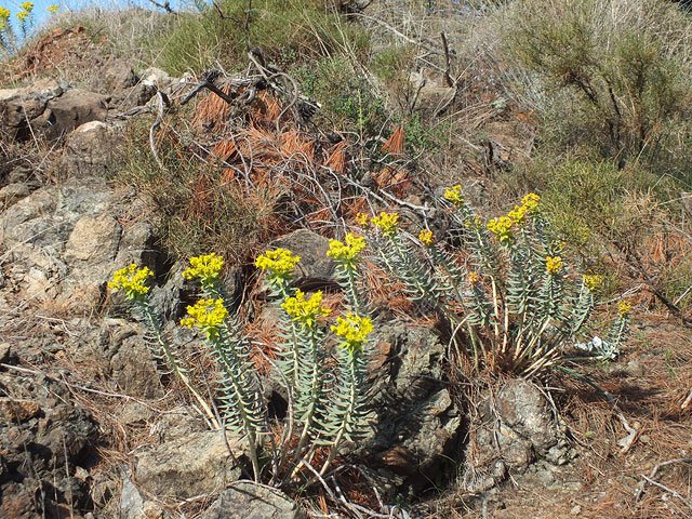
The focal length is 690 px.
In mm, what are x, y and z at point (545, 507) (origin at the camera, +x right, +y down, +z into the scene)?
(773, 961, 2654)

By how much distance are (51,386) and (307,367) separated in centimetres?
110

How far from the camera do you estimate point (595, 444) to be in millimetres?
2898

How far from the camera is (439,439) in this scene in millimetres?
2793

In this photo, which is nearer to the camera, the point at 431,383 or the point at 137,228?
the point at 431,383

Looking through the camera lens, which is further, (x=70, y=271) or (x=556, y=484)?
(x=70, y=271)

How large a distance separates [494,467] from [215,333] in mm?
1378

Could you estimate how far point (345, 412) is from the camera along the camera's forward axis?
227 cm

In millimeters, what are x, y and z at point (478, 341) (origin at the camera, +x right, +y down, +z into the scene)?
(577, 356, 2984)

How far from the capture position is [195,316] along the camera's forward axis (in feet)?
7.51

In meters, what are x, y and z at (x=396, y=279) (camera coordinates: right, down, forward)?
(0.24, 0.10, 3.29)

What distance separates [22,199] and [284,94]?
170 cm

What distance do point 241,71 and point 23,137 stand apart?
152 centimetres

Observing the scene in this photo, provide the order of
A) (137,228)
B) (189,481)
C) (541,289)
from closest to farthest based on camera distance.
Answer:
(189,481), (541,289), (137,228)

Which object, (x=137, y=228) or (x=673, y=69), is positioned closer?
(x=137, y=228)

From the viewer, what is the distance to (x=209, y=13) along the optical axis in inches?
237

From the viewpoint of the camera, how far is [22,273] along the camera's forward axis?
3.38 m

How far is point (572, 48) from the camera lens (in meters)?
4.91

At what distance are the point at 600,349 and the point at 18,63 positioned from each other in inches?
205

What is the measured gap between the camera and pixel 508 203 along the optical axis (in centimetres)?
464

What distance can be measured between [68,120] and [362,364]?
10.0ft

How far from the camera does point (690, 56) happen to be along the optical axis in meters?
6.04

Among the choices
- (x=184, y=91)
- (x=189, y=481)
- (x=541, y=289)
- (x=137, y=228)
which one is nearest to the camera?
(x=189, y=481)
